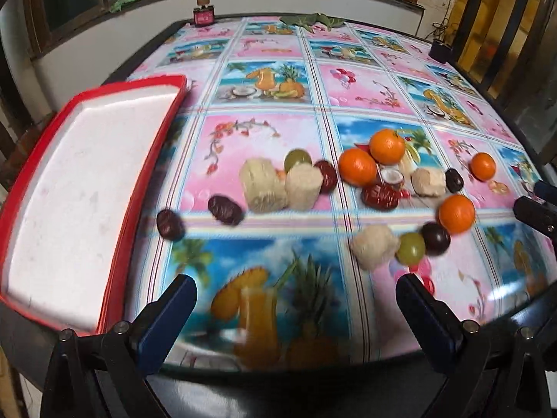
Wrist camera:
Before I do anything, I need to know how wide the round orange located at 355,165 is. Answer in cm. Roughly 3.4 centimetres.
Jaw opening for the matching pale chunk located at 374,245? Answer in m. 0.030 metres or so.
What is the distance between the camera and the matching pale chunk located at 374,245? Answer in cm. The matching pale chunk located at 374,245 sits about 14.6 centimetres away.
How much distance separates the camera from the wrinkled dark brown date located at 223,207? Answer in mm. 163 millimetres or so.
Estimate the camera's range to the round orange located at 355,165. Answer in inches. The round orange located at 355,165 sits about 7.2 inches away.
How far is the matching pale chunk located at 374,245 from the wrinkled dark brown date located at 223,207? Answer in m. Estimated: 0.107 metres.
